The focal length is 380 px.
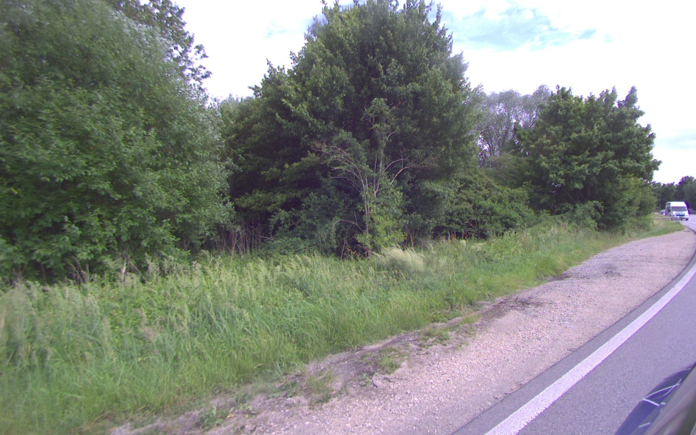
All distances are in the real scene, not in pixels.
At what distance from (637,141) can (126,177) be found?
89.9 feet

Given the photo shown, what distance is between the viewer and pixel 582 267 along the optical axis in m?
11.9

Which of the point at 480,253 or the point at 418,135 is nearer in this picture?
the point at 480,253

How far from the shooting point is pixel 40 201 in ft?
20.7

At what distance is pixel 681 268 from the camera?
417 inches

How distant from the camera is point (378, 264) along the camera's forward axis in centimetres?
901

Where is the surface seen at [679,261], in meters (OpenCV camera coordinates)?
(10.83, 1.37, 12.40)

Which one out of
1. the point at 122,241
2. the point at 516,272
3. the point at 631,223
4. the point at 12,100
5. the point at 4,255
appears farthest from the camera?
the point at 631,223

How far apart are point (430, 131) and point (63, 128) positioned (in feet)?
32.1

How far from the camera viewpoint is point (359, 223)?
12.5m

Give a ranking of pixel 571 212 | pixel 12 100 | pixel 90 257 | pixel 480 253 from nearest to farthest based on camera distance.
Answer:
pixel 12 100 < pixel 90 257 < pixel 480 253 < pixel 571 212

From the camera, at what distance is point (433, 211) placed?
12848mm

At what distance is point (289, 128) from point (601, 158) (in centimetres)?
1969

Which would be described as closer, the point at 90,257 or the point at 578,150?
the point at 90,257

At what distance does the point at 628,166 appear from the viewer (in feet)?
75.8

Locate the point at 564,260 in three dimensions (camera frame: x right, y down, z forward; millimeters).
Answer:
(7171, 1387, 12598)

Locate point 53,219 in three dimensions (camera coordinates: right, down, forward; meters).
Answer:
(-6.11, 0.04, 7.91)

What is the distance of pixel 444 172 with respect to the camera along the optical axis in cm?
1353

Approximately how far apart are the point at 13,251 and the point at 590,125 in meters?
30.3

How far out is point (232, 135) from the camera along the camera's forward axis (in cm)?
1425

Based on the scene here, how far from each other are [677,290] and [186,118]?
11.2 metres

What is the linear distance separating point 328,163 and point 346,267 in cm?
532

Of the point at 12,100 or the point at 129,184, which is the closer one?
the point at 12,100
